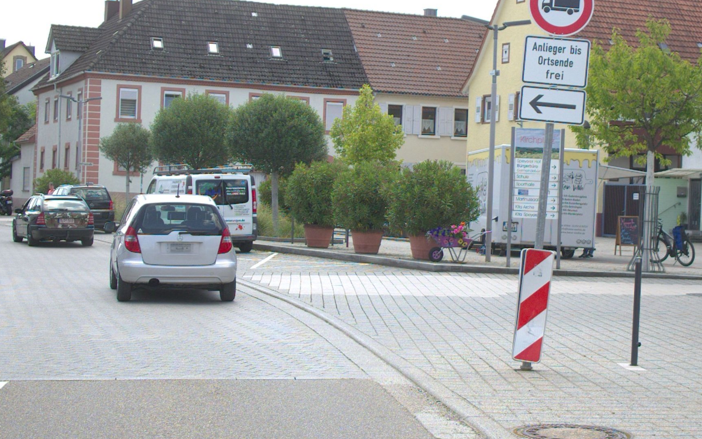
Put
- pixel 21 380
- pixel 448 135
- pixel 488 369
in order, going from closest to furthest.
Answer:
pixel 21 380 → pixel 488 369 → pixel 448 135

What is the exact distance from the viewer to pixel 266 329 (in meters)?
16.7

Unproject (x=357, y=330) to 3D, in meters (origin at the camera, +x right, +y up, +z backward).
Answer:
(0.07, -1.28, -16.15)

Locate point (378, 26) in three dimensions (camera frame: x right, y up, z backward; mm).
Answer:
(1530, 10572, -76524)

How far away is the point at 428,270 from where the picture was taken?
27969mm

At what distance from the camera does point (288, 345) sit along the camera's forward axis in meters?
14.8

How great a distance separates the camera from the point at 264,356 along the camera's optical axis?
13.9 meters

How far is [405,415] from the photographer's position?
9828mm

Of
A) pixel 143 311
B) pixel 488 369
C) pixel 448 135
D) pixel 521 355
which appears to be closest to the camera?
pixel 488 369

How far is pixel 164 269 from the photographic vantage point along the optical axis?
65.0 ft

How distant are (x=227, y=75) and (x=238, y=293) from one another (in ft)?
169

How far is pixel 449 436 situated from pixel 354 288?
14069 mm

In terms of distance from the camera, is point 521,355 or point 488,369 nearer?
point 488,369

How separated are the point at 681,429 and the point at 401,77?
6551cm

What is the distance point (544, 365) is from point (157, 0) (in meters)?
65.9

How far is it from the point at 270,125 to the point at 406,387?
97.0 ft

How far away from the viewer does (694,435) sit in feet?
29.7

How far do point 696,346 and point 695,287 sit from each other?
10.6 meters

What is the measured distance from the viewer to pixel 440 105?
74648mm

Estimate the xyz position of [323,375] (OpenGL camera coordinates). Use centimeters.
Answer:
(-24, -138, -1240)

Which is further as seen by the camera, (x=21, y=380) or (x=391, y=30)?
(x=391, y=30)

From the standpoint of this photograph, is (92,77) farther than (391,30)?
No

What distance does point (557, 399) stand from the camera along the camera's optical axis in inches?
422
